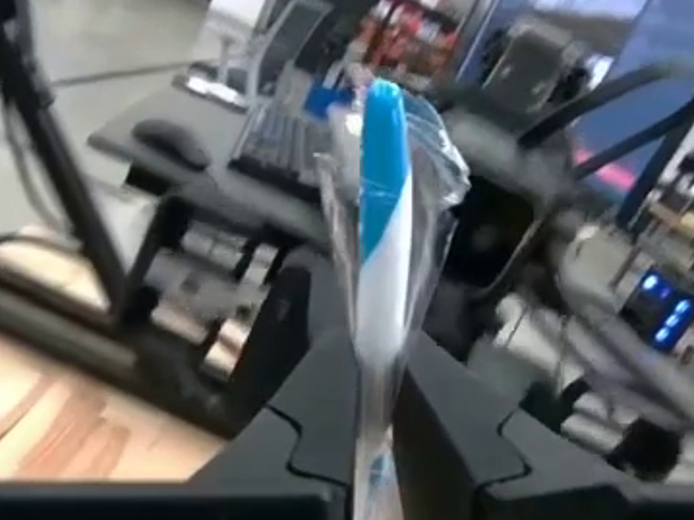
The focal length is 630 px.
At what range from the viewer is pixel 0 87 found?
43.4cm

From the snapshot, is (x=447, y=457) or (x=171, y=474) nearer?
(x=447, y=457)

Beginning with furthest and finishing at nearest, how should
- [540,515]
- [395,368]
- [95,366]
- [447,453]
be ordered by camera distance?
[95,366] → [395,368] → [447,453] → [540,515]

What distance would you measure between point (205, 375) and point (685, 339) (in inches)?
182.15

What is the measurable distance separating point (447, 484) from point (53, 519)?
46mm

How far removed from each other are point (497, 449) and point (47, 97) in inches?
18.36

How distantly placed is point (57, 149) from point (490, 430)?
0.456 m

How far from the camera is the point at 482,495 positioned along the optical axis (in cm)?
6.0

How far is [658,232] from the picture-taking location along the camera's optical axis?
457.5 cm

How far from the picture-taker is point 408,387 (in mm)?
86

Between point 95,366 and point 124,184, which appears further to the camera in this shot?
point 124,184

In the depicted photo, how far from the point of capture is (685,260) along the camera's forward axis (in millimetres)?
4512

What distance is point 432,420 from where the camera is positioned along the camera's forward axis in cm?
7.5

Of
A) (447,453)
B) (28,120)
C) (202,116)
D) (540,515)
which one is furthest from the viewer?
(202,116)

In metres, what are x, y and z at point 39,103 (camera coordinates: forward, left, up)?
(0.442, 0.223, 0.114)

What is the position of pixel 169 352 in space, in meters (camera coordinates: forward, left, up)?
(0.512, 0.146, -0.076)

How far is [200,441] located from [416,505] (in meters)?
0.459

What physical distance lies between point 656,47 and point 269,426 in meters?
0.832

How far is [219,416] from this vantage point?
0.517 metres

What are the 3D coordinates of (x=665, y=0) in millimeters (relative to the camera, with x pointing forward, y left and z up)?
(769, -384, 312)

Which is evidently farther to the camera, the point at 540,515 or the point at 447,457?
the point at 447,457

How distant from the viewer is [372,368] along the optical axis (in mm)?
95

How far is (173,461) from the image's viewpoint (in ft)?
1.559
